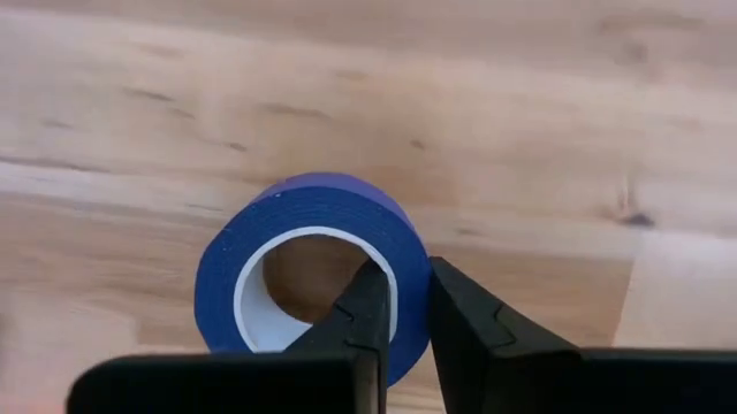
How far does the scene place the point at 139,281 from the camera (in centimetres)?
13.1

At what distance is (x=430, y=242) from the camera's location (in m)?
0.13

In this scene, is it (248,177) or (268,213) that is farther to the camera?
(248,177)

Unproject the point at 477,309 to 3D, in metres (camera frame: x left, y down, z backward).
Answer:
(-0.020, 0.020, -0.073)

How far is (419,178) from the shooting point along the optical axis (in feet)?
0.41

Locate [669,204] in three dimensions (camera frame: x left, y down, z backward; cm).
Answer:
(-10.2, -0.2, -12.9)

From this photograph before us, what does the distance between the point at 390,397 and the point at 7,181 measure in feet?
0.50

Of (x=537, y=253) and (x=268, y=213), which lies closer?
(x=268, y=213)

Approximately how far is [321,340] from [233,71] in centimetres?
9.4

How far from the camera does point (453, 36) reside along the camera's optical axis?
0.12 m

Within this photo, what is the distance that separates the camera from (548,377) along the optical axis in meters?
0.04

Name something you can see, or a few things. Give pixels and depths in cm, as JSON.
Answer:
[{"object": "blue tape roll", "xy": [302, 263], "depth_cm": 13.0}]

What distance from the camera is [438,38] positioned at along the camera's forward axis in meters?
0.12

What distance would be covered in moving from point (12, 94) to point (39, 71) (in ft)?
0.04

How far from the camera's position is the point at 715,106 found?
0.12 m

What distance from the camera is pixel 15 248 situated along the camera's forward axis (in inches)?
5.03

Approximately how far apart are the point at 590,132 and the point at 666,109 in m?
0.03
